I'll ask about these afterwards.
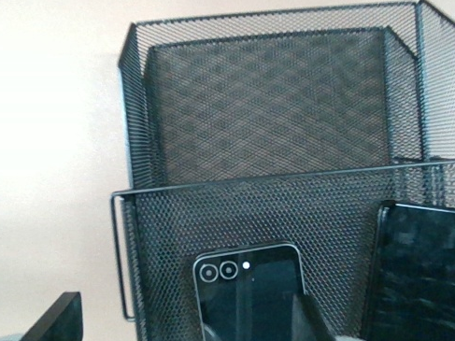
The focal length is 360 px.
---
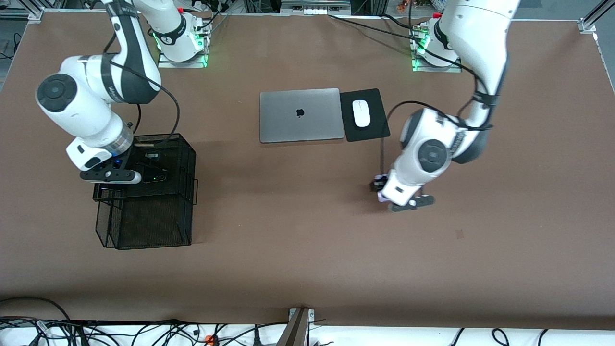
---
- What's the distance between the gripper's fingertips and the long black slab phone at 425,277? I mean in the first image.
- About 17.1 cm
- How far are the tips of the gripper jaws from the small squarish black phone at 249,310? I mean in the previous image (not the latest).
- About 9.5 cm
